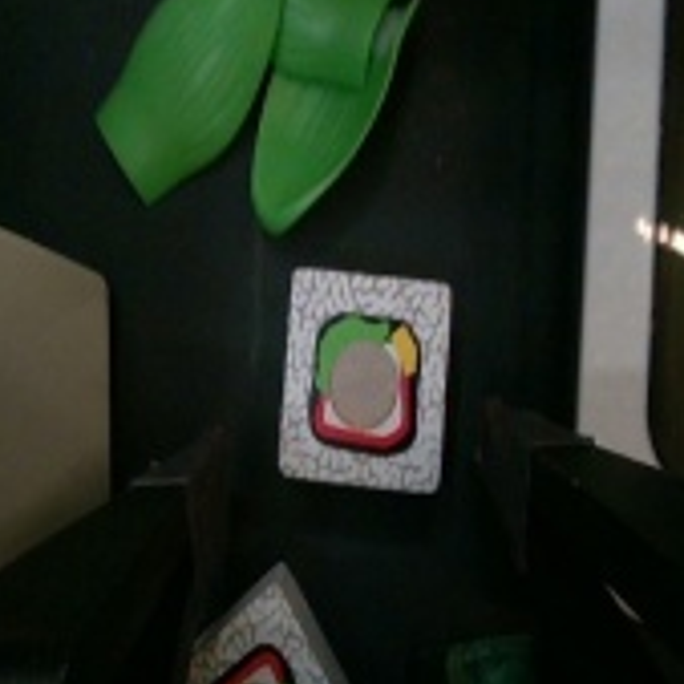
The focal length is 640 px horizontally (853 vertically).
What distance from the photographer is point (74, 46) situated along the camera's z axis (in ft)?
0.57

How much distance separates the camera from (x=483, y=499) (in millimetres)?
164

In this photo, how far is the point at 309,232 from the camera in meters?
0.17

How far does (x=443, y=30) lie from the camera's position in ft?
0.56

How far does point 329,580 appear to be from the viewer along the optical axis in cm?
16.5

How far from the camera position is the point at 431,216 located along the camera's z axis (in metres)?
0.17

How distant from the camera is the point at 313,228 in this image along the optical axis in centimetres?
16.9

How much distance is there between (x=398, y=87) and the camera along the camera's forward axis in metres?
0.17

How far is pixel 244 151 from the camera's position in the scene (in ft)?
0.56
